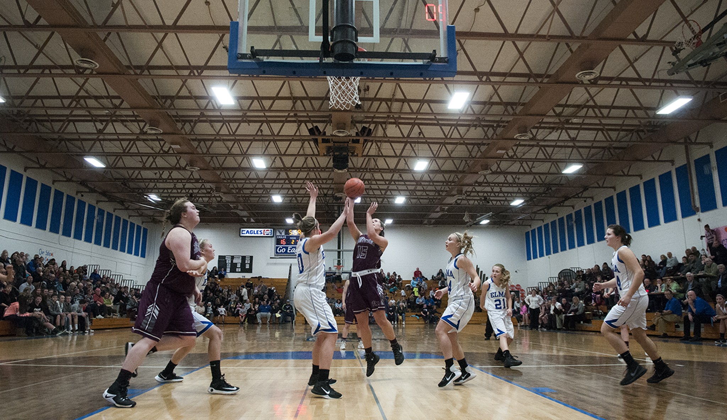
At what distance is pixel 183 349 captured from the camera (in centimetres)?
470

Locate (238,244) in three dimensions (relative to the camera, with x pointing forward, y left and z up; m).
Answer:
(31.33, 8.79, -2.44)

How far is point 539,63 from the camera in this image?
13328 millimetres

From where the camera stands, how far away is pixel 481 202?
87.8 ft

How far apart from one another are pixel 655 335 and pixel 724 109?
7417 millimetres

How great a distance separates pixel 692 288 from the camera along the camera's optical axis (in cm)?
1326

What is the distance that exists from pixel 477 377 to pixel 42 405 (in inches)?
176

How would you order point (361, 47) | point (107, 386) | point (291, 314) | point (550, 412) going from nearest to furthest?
point (550, 412)
point (107, 386)
point (361, 47)
point (291, 314)

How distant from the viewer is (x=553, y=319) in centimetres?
1920

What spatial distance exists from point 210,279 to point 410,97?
16826 mm

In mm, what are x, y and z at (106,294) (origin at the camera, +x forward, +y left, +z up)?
(19453, 11251, -3688)

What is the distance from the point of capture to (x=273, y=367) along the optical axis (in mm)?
6480

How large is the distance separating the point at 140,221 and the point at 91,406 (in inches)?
1171

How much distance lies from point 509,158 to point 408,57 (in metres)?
14.1

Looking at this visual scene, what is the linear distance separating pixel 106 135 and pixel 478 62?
47.8 feet

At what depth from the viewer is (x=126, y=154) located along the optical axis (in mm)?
17766

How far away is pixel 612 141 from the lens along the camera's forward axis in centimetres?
1702

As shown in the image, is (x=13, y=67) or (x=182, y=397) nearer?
(x=182, y=397)

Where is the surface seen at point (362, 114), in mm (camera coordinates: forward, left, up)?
(14508, 29, 3133)

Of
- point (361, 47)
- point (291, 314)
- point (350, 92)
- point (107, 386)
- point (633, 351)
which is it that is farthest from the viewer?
point (291, 314)

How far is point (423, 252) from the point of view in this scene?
31.5m

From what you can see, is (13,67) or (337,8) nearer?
(337,8)

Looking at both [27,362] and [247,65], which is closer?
[247,65]
